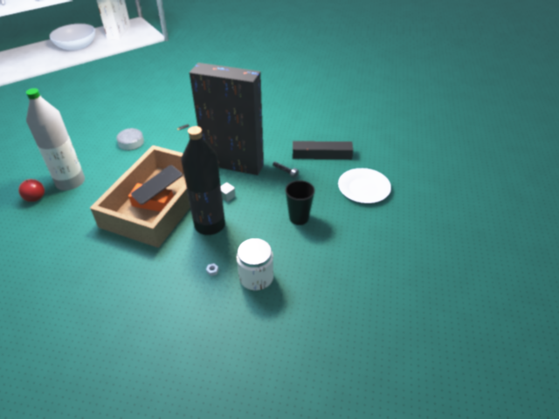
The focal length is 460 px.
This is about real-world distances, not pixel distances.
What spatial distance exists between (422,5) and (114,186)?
1917mm

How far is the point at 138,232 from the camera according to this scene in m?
1.20

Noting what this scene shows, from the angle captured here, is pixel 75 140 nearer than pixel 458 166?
No

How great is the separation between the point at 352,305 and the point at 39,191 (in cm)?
94.2

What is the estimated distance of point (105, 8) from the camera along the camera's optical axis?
2014mm

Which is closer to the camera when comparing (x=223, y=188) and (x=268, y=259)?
(x=268, y=259)

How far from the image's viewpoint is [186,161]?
108.0cm

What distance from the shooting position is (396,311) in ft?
3.50

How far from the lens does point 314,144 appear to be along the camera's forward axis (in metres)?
1.47

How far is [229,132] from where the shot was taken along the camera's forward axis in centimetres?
133.4

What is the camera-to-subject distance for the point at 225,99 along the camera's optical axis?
4.126ft

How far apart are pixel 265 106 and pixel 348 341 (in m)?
0.99

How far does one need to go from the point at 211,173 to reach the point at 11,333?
1.916ft

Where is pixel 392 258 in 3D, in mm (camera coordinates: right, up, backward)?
(289, -126, -1178)

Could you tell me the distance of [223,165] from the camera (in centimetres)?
143.2

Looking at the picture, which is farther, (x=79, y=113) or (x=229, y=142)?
(x=79, y=113)

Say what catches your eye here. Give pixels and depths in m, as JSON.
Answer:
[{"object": "plate", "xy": [364, 185], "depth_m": 1.376}, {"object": "bottle", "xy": [203, 184], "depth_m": 1.113}, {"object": "phone", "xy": [156, 184], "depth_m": 1.285}, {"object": "jar", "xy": [255, 264], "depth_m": 1.040}]

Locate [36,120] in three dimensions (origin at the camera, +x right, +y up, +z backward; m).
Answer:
(-0.651, 0.240, -1.207)
